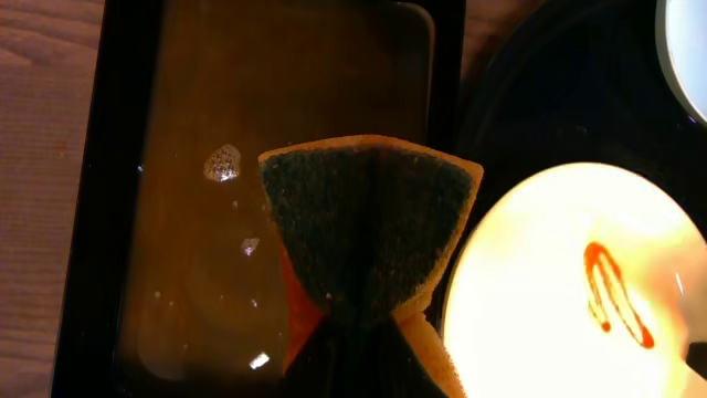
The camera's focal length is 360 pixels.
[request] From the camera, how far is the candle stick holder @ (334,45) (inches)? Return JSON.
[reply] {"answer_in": null}
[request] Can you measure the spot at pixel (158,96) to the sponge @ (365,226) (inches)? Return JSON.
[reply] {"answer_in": 7.7}
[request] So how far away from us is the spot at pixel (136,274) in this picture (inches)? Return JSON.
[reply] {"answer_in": 8.4}
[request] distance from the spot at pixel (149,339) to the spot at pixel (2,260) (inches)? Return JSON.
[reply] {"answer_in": 3.9}
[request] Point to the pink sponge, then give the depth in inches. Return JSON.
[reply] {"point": null, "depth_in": null}
